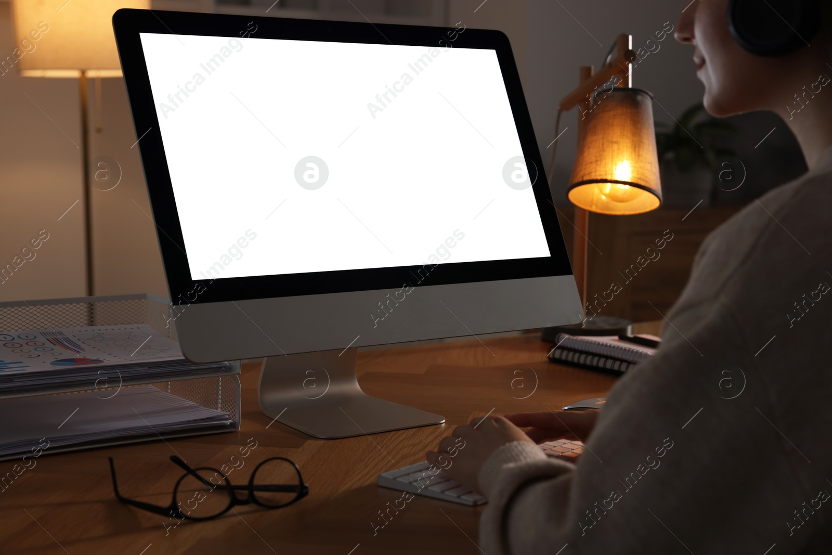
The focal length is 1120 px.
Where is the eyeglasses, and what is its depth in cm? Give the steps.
Location: (215, 502)
Edge pixels: (116, 499), (304, 483)
Size in pixels = sqrt((304 - 116)^2 + (499 - 483)^2) = 189 px
True size ≈ 16.8 cm
Distance = focal length * true size / size in pixels = 1120 * 16.8 / 189 = 99.6 cm
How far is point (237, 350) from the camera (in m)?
1.088
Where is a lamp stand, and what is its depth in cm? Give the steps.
Location: (583, 234)
Edge pixels: (583, 334), (618, 37)
Size in pixels = sqrt((618 - 583)^2 + (334 - 37)^2) = 299 px
True size ≈ 44.1 cm
Distance = focal length * true size / size in pixels = 1120 * 44.1 / 299 = 165.2 cm
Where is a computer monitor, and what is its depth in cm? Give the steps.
Location: (339, 199)
Edge pixels: (123, 69), (572, 322)
Size in pixels = sqrt((572 - 123)^2 + (322 - 69)^2) = 515 px
True size ≈ 54.5 cm
Distance = focal length * true size / size in pixels = 1120 * 54.5 / 515 = 118.5 cm
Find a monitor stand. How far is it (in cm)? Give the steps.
Location: (328, 398)
Edge pixels: (260, 378), (442, 423)
Size in pixels = sqrt((442 - 260)^2 + (423 - 378)^2) = 187 px
True size ≈ 20.7 cm
Distance = focal length * true size / size in pixels = 1120 * 20.7 / 187 = 124.0 cm
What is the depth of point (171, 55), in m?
1.132
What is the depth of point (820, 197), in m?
0.790
